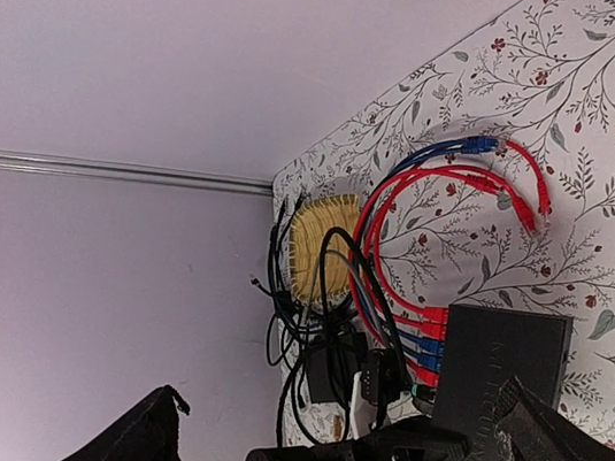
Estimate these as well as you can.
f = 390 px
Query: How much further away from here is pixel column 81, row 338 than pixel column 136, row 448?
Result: Roughly 23.6 inches.
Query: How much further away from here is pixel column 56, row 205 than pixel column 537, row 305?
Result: Roughly 14.6 inches.
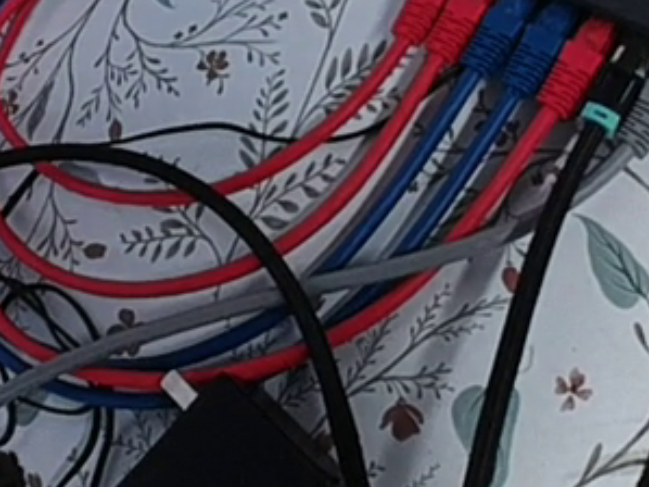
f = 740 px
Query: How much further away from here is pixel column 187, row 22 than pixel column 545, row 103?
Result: Roughly 3.0 inches.
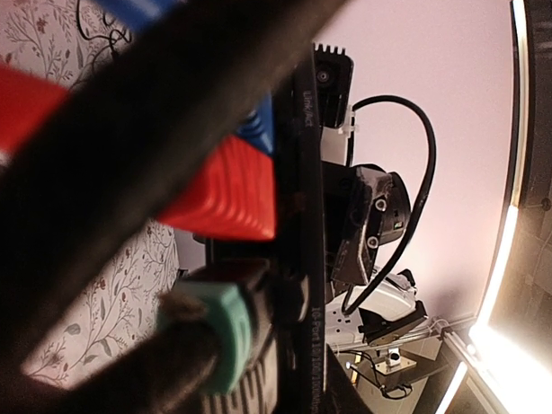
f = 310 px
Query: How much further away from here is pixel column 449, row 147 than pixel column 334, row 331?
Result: Roughly 9.1 inches.
